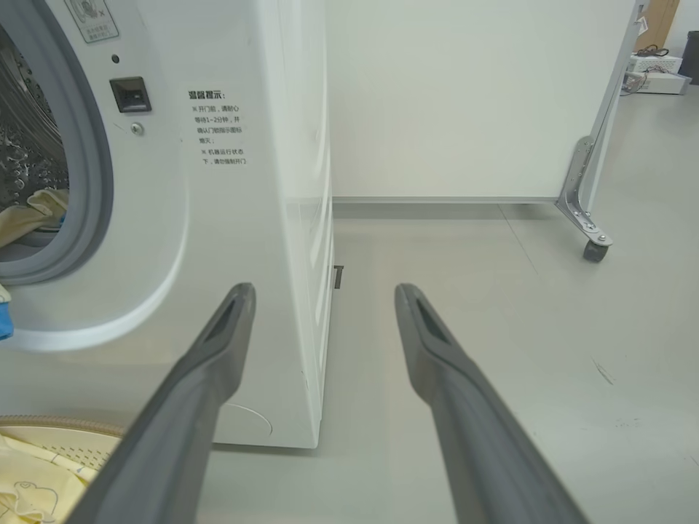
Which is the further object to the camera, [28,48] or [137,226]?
[137,226]

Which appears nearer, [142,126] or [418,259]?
[142,126]

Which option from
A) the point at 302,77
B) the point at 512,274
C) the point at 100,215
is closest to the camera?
the point at 100,215

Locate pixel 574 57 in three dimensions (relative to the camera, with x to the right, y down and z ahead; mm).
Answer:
(439, -400, 772)

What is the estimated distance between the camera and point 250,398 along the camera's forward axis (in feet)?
1.219

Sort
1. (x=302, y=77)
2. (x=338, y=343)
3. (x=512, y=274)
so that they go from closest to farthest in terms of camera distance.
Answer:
(x=302, y=77), (x=338, y=343), (x=512, y=274)

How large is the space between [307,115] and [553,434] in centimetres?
51.3

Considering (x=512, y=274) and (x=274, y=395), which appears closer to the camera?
(x=274, y=395)

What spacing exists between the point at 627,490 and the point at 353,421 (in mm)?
338

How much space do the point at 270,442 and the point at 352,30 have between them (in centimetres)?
75.5

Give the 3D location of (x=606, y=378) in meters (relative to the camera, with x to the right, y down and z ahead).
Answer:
(0.395, 0.181, 0.578)

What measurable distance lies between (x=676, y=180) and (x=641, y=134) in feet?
1.981

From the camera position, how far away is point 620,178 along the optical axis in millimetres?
1268

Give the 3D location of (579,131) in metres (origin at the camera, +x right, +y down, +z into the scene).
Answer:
(0.496, -0.282, 0.848)

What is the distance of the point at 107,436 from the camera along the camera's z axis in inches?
13.35

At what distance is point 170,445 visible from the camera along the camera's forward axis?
0.057m

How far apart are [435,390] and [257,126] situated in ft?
0.592

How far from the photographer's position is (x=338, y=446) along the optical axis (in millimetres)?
474

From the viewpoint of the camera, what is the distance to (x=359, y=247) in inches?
36.17

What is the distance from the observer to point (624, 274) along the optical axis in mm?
805

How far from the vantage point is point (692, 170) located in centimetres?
132.2

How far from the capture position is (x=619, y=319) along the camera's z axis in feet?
2.269

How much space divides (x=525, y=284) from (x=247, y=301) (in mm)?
788
